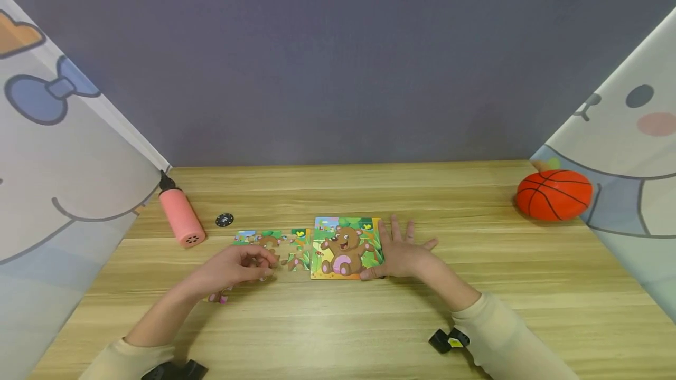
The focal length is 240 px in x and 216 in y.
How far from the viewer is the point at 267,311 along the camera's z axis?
15.99 inches

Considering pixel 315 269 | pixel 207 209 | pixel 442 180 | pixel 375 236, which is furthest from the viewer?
pixel 442 180

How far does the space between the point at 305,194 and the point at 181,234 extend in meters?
0.27

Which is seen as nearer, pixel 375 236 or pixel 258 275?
pixel 258 275

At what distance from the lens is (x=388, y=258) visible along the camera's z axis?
0.42m

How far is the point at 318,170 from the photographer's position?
2.166 ft

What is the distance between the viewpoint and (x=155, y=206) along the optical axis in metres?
0.55

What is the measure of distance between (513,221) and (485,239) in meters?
0.10

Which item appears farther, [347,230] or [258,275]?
[347,230]

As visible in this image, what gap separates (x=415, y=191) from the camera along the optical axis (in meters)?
0.60

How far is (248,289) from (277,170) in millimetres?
350

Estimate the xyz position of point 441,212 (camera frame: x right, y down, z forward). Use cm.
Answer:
(23.5, 5.8, 55.1)

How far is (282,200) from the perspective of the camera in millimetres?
573

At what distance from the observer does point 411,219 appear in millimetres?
530

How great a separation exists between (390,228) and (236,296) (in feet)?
1.06

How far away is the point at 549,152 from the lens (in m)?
0.61

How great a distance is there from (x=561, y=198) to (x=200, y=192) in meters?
0.79

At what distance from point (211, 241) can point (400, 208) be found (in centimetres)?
42.1

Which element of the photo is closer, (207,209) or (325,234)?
(325,234)

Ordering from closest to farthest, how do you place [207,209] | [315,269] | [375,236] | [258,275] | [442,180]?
[258,275] < [315,269] < [375,236] < [207,209] < [442,180]

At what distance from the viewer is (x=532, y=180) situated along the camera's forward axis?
49.8cm

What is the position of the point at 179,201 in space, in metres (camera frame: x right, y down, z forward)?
(-0.349, 0.027, 0.518)

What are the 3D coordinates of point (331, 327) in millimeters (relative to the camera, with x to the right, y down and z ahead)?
(-14, 250, 391)
